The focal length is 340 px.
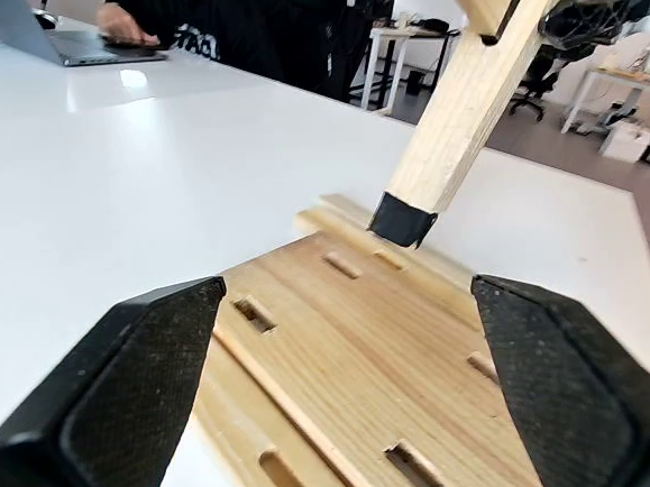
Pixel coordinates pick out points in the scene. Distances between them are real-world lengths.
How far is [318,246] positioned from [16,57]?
87.0cm

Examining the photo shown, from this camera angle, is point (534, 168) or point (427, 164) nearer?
point (427, 164)

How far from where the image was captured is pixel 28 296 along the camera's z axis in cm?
25.5

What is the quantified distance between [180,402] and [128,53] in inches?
39.26

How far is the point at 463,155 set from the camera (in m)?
0.194

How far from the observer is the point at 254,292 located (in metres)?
0.247

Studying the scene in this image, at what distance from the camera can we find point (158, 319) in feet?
0.228

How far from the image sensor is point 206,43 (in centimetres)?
96.7

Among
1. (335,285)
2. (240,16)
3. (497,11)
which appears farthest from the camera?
(240,16)

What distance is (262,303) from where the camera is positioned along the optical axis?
0.785 ft

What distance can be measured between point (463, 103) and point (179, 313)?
181 mm

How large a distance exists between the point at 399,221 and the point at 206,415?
16.2 cm

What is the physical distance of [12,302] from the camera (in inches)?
9.77

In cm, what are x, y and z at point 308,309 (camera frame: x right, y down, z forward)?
(-1.2, 4.7, 24.2)

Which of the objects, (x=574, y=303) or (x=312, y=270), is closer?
(x=574, y=303)

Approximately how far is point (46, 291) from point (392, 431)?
266 mm

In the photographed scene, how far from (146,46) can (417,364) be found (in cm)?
104.9

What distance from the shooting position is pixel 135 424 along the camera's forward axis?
60mm

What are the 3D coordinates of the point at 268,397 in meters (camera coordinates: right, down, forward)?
(-0.032, 0.088, 0.189)

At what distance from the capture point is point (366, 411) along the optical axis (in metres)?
0.186

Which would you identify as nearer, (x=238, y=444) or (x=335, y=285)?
(x=238, y=444)

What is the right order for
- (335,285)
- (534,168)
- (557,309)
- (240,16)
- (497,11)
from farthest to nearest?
(240,16) → (534,168) → (335,285) → (497,11) → (557,309)

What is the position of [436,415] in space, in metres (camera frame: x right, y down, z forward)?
(0.064, 0.100, 0.189)
